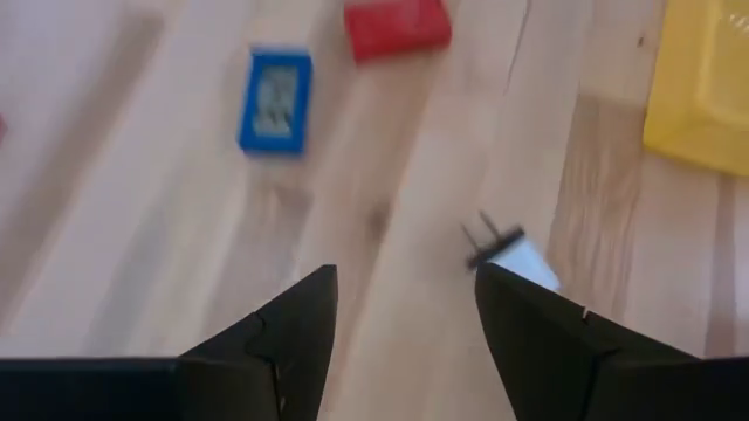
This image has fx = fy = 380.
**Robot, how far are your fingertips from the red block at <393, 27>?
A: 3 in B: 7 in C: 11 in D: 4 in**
B

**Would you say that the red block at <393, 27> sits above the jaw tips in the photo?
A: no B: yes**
B

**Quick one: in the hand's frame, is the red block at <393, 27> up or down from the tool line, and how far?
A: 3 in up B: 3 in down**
A

